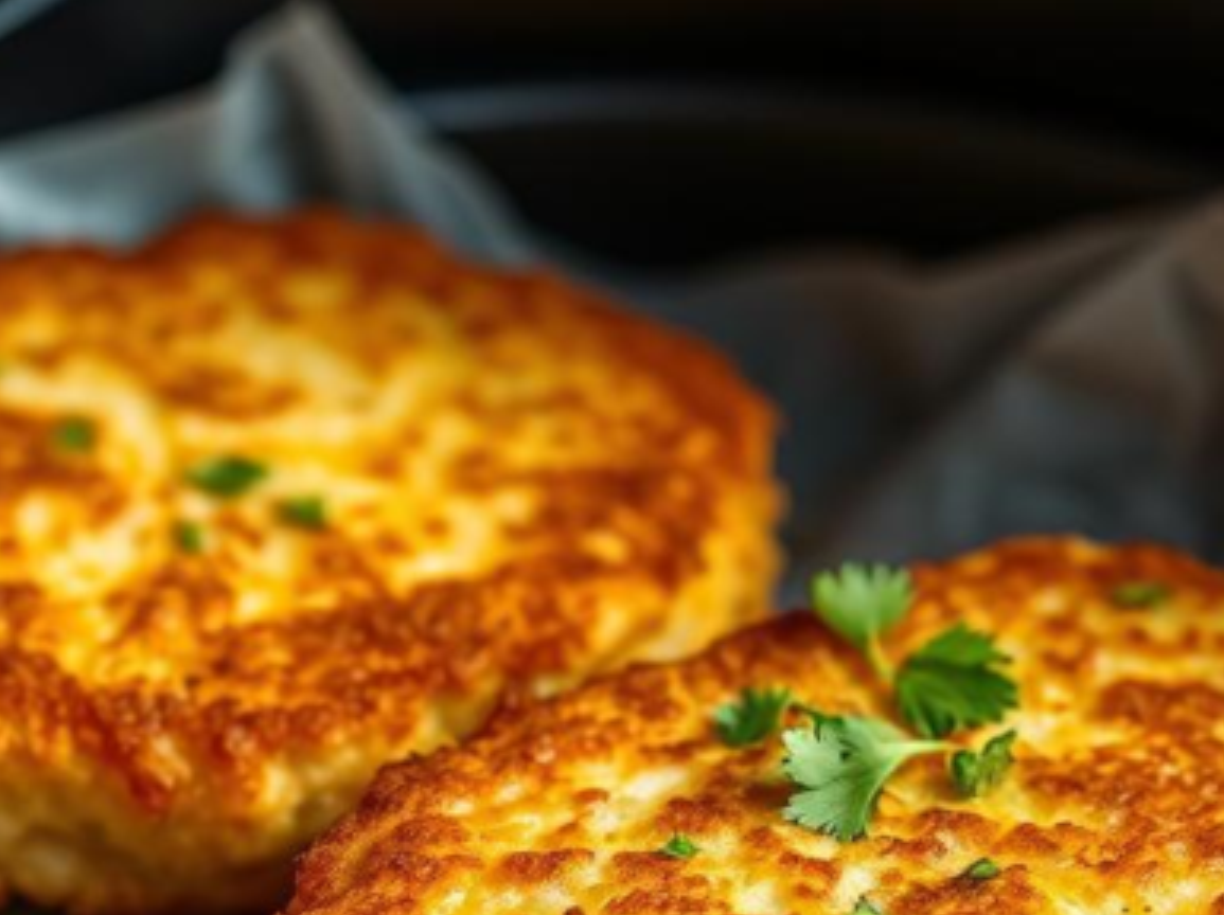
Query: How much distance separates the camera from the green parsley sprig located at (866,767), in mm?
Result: 439 millimetres.
